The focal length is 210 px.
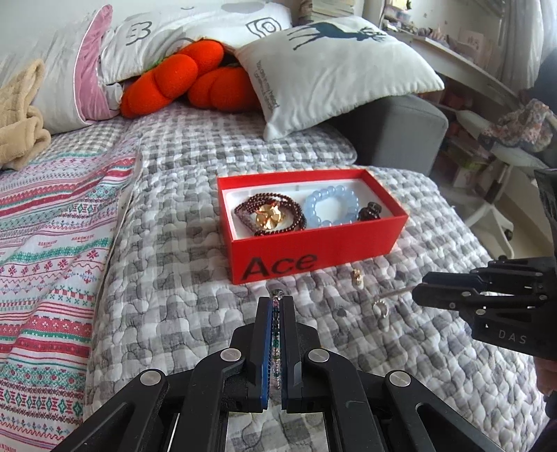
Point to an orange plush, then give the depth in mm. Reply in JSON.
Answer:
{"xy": [181, 77], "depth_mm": 551}

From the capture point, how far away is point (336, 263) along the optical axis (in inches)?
10.19

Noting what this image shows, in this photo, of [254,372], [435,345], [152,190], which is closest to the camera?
[254,372]

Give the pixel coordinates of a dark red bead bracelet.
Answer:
(296, 217)

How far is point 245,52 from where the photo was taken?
21.13 inches

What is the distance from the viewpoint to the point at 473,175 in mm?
1194

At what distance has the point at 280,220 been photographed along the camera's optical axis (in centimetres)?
24.3

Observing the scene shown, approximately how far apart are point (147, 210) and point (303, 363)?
29.0 centimetres

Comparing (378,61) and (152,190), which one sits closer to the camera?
(152,190)

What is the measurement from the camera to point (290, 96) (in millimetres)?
443

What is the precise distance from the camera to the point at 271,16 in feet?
2.194

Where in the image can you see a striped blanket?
(52,243)

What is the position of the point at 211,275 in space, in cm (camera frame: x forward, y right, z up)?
(23.6, -6.5, -4.0)

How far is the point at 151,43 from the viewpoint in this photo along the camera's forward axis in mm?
566

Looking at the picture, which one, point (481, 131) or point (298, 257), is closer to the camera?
point (298, 257)

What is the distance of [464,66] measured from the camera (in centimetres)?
74.4

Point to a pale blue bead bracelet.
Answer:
(331,205)

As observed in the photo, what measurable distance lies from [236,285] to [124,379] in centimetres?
13.4

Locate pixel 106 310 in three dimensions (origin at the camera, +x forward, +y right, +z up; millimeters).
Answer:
(203, -169, -75)

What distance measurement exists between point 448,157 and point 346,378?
163.0 cm

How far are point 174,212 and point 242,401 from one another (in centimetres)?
26.6
